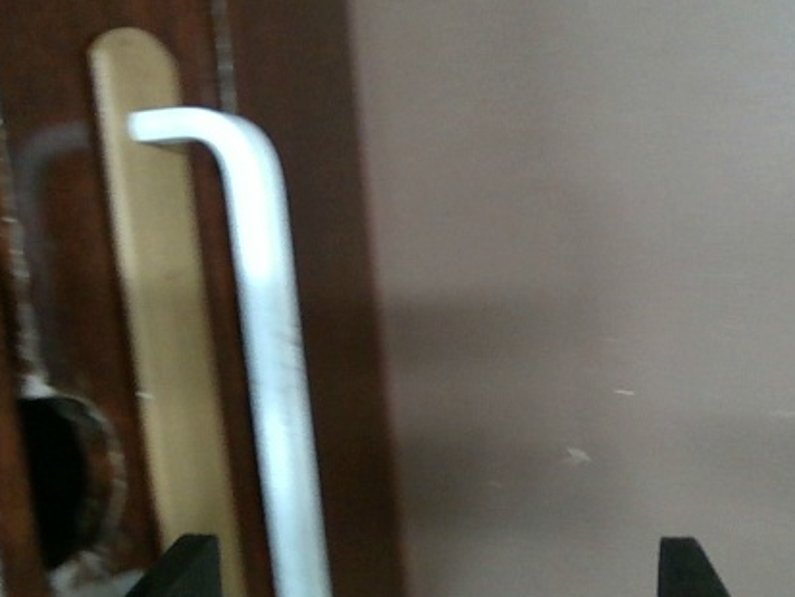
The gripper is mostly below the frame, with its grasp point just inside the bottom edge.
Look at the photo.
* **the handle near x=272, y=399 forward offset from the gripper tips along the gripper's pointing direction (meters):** 0.024
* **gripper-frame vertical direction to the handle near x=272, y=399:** up
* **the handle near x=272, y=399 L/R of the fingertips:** left
